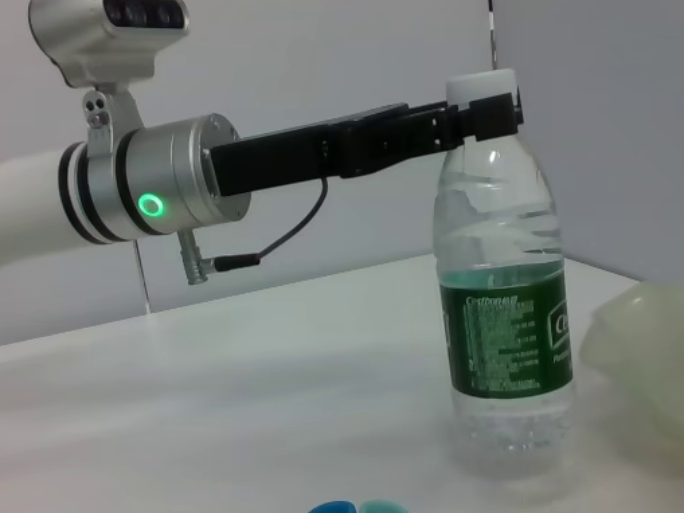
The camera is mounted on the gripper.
As seen in the photo, which lies farther from the camera: the bottle near 505,301 or the spot at pixel 78,262?
[A] the spot at pixel 78,262
[B] the bottle near 505,301
Answer: [A] the spot at pixel 78,262
What is the distance between the spot at pixel 298,263 and the bottle near 505,301, measured point to point?
[A] 88.1 centimetres
[B] 49.4 centimetres
[C] 157.3 centimetres
Answer: [B] 49.4 centimetres
I'd like the distance from the camera to the spot at pixel 298,263.
[A] 86.6 centimetres
[B] 150.1 centimetres
Answer: [A] 86.6 centimetres
